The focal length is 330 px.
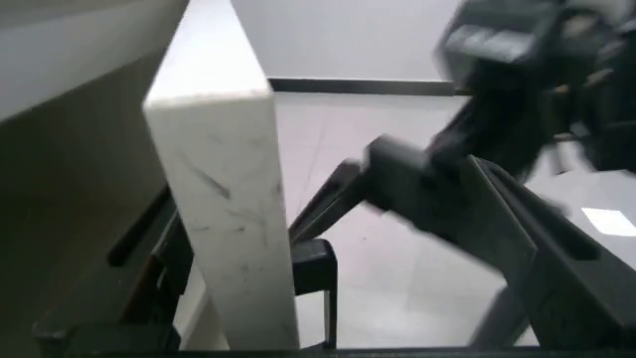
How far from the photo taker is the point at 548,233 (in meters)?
0.08

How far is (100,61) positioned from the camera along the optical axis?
9.54 inches

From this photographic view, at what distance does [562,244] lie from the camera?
0.08 meters

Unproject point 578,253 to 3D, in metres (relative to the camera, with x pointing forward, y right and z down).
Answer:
(0.076, 0.061, 0.017)

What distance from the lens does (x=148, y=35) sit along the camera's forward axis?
295 mm

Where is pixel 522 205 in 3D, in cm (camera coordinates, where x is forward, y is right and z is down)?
(9.2, 5.8, 0.6)

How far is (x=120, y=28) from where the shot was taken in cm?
25.5

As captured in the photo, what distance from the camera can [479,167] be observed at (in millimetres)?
110

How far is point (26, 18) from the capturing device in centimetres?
17.9

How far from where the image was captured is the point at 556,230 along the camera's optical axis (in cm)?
8.1

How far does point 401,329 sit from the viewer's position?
2.147 feet

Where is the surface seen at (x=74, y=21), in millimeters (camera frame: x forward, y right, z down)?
(212, -160, -106)
